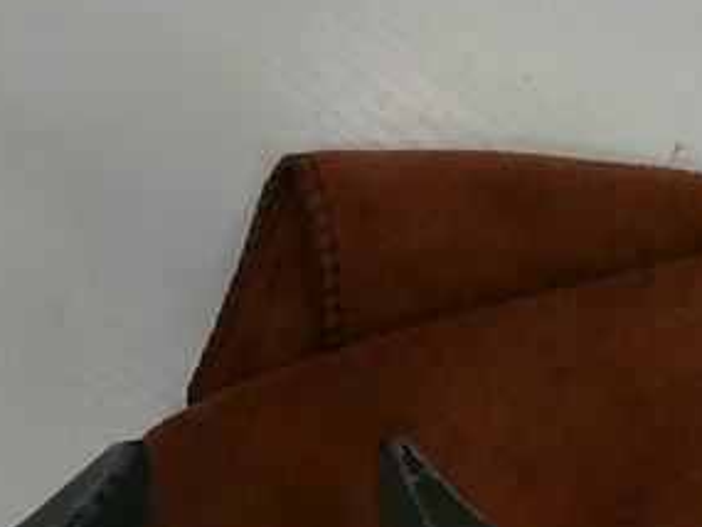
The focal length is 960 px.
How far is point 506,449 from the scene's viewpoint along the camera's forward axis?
0.687 feet

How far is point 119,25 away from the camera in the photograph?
0.229 metres

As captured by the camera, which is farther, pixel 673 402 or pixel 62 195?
pixel 62 195

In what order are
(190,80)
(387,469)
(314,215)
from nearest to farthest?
1. (387,469)
2. (314,215)
3. (190,80)

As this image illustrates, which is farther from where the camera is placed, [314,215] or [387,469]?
[314,215]

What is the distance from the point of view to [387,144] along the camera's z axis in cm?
22.3

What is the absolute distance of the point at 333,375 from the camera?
0.668 feet

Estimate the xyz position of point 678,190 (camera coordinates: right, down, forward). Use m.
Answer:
(0.071, -0.016, 0.210)

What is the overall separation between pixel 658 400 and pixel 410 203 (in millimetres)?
69

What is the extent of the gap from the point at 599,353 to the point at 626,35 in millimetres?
72

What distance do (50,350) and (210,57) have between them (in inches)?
3.17

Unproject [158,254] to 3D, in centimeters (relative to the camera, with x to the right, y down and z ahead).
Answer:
(-4.6, -0.2, 22.8)

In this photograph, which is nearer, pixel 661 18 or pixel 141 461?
pixel 141 461

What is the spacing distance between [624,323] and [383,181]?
5.9cm

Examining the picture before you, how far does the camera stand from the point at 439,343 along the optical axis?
0.205m

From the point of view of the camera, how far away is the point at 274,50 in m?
0.225

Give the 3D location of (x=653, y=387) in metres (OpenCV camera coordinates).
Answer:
(0.065, 0.027, 0.209)

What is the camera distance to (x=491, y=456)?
8.25 inches

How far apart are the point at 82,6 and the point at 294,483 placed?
0.124 metres

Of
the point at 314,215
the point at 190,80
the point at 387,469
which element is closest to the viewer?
the point at 387,469

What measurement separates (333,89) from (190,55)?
0.035 meters

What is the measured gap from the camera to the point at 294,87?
0.738ft

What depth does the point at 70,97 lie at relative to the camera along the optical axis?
23.1cm
